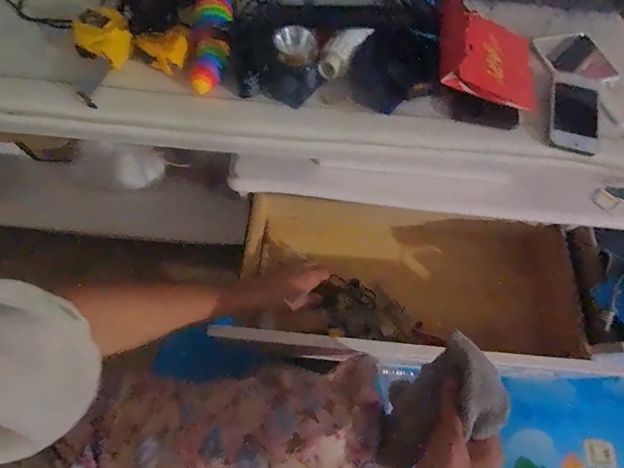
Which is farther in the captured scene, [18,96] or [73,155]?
[73,155]

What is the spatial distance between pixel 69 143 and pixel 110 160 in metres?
0.078

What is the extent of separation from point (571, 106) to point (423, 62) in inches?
7.10

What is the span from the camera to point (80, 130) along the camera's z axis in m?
0.425

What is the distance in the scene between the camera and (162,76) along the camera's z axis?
1.358 ft

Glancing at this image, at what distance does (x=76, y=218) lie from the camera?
2.565 ft

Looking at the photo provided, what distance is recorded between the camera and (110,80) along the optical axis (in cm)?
41.9

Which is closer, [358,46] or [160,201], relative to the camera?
[358,46]

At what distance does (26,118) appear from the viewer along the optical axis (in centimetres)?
40.4

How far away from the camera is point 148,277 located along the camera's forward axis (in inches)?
33.63

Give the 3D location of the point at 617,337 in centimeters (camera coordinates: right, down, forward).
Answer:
(43.5, 14.7, 50.6)

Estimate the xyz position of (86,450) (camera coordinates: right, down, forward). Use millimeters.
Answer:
(-213, 205, 340)

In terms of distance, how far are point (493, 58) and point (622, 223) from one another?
0.353m

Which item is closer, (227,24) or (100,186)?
(227,24)

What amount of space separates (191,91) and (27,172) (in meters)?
0.525

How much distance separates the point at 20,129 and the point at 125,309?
1.655ft

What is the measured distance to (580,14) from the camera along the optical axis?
1.609ft

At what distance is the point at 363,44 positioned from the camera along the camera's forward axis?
421 mm

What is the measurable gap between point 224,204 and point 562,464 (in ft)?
2.767

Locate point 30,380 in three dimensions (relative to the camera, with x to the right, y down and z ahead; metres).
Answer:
(-0.195, 0.101, 0.248)

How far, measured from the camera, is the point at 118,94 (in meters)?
0.418
